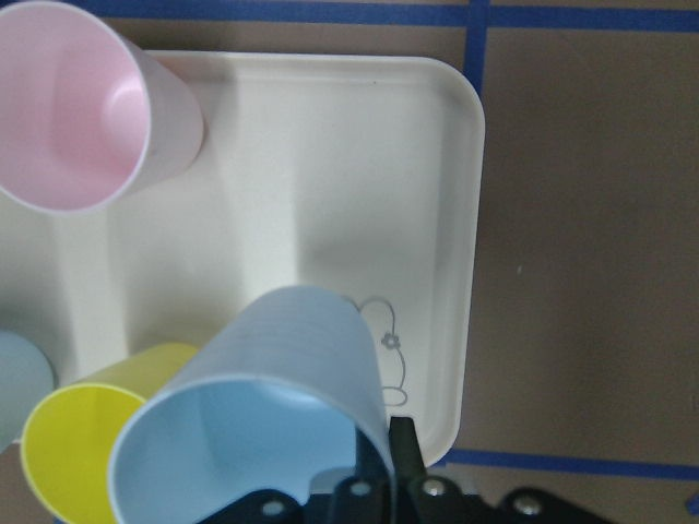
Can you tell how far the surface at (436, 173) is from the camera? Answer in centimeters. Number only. 26.2
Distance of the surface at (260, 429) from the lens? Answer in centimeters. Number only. 19.1
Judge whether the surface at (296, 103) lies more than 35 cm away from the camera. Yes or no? No
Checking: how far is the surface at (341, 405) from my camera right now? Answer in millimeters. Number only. 128
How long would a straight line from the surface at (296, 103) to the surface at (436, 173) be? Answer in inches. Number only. 3.2
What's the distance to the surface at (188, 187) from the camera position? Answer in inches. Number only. 10.8
